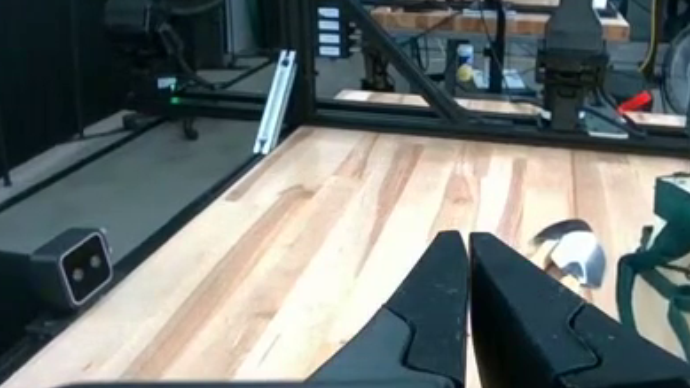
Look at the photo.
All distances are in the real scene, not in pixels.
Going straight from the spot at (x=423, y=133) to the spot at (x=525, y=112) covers 159 millimetres.
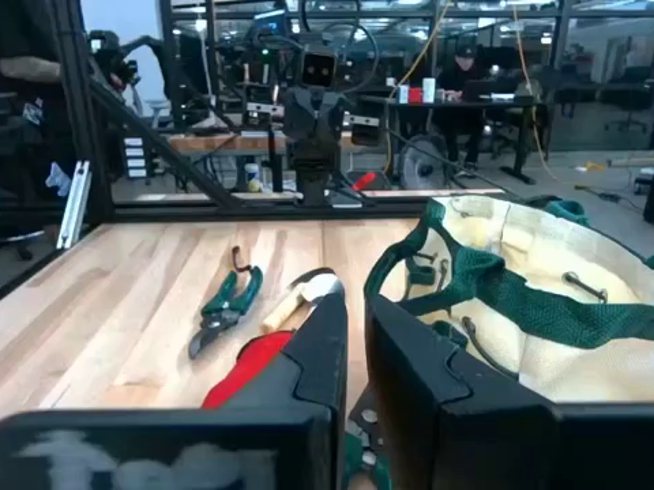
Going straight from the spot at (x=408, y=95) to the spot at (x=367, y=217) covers 3161 millimetres.
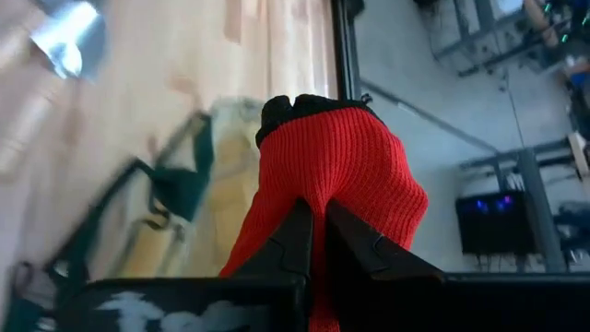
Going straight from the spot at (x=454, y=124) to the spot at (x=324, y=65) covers 2785 millimetres.
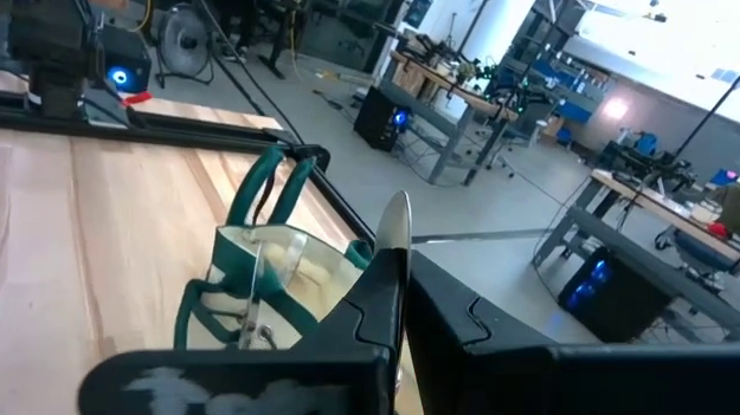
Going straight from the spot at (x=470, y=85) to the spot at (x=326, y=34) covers 2238 millimetres.
